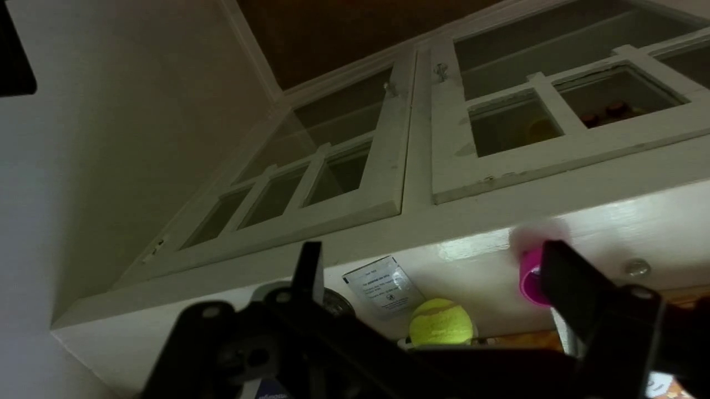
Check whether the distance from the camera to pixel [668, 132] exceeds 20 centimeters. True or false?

true

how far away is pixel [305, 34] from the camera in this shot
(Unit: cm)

approx. 135.8 centimeters

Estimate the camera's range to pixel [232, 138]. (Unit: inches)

approx. 44.7 inches

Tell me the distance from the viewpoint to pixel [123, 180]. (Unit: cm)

approx. 76.1 centimeters

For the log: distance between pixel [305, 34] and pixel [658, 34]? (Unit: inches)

approx. 39.3 inches

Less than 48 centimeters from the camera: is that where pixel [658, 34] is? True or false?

false

